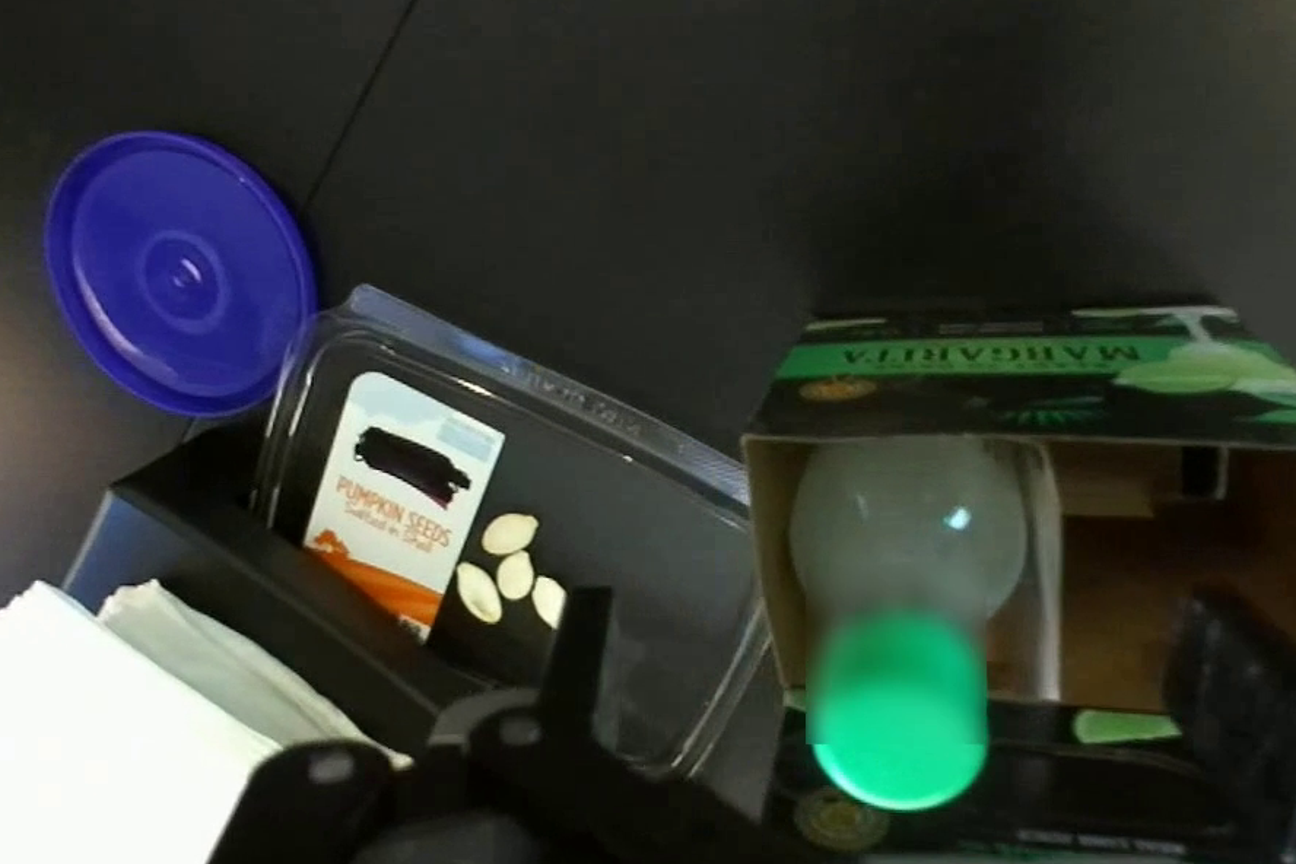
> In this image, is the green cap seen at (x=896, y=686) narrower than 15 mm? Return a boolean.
false
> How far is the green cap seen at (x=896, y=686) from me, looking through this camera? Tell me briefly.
In camera coordinates, the green cap seen at (x=896, y=686) has a depth of 162 mm.
